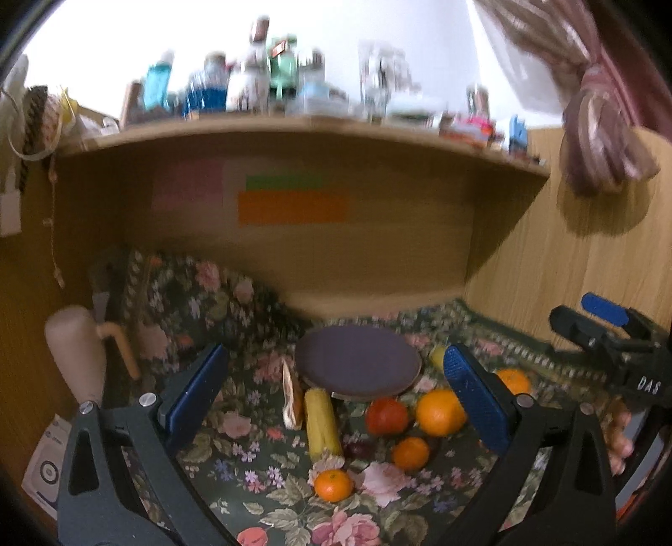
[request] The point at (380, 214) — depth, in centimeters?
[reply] 50.3 cm.
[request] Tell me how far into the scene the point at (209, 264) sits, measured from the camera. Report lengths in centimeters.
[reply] 35.8 cm.
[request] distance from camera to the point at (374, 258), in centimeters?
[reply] 52.8 cm.
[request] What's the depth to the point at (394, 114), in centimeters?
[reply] 28.4 cm.
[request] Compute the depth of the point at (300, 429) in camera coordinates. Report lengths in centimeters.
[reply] 25.5 cm.
